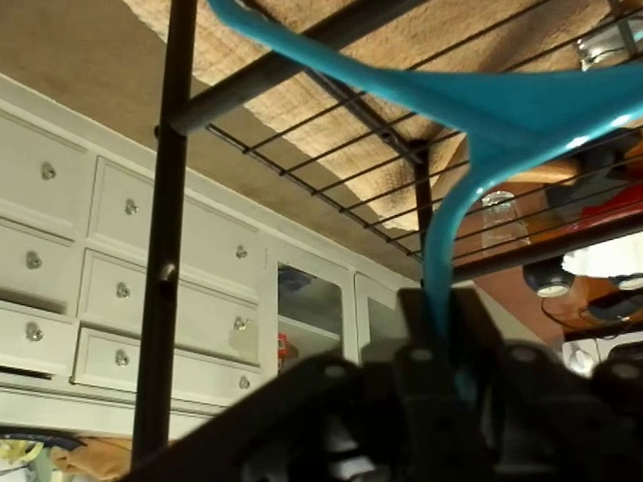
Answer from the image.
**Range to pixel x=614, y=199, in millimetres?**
I'd say 616 millimetres.

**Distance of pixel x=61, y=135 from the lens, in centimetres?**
168.7 centimetres or so.

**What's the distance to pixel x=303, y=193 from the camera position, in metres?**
Looks like 2.196 metres.

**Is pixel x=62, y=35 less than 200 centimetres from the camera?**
yes

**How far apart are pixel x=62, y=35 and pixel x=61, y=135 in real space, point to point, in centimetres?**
The distance is about 30.6 centimetres.

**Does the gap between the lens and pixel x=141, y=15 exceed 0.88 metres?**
no

